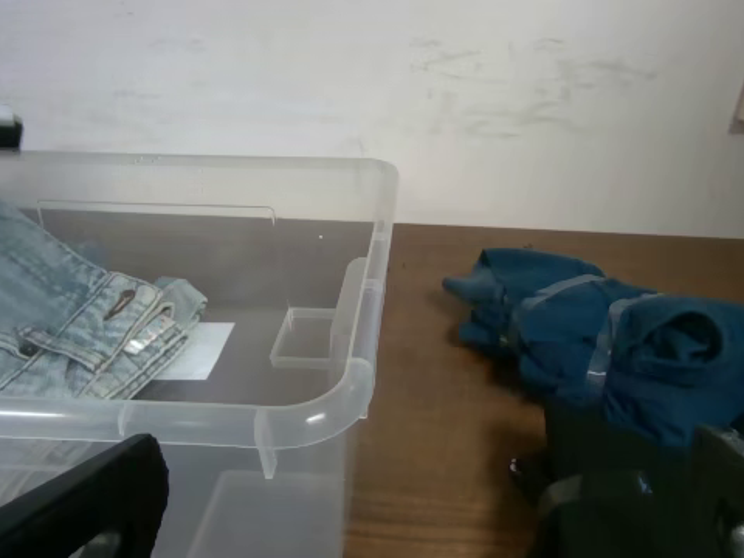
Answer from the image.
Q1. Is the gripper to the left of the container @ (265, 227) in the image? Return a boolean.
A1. False

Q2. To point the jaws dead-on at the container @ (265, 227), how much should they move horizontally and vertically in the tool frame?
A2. 11.4 centimeters left, 6.0 centimeters down.

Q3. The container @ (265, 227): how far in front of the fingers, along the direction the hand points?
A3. 31.2 centimeters.

